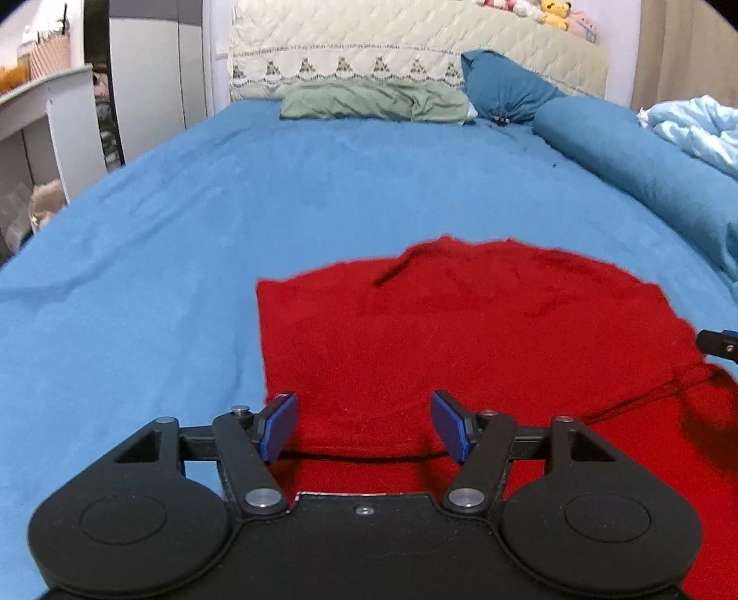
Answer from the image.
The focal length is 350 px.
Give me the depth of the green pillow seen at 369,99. Relative to the camera, the green pillow seen at 369,99 sits at a depth of 91.9 centimeters.
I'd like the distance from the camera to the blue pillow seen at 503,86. The depth of the blue pillow seen at 503,86 is 106.1 centimeters.
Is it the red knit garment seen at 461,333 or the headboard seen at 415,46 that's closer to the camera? Looking at the red knit garment seen at 461,333 and the headboard seen at 415,46, the camera sits closer to the red knit garment.
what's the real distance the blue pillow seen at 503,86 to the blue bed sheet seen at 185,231 The 3D distance between the blue pillow seen at 503,86 and the blue bed sheet seen at 185,231 comes to 132.6 centimeters.
